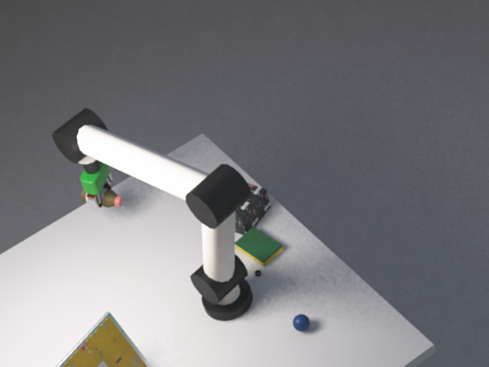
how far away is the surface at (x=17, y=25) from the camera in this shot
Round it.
17 feet.
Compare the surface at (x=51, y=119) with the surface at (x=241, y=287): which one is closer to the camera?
The surface at (x=241, y=287).
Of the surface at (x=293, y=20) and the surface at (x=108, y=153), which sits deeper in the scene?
The surface at (x=293, y=20).
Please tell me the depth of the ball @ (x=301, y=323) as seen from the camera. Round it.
8 feet.
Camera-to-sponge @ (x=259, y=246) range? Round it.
8 feet.
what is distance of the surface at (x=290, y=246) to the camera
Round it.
8 feet.
